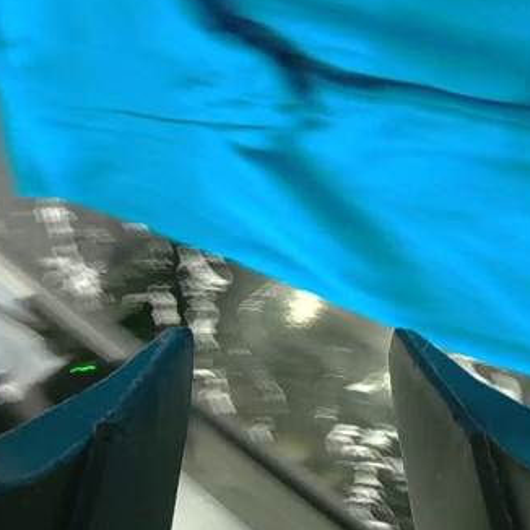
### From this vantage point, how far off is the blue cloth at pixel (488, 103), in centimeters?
17.9

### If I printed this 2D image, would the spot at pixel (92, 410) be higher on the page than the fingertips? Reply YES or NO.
NO.

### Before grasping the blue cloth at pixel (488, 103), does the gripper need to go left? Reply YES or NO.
NO.

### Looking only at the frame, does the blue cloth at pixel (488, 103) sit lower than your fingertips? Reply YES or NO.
NO.

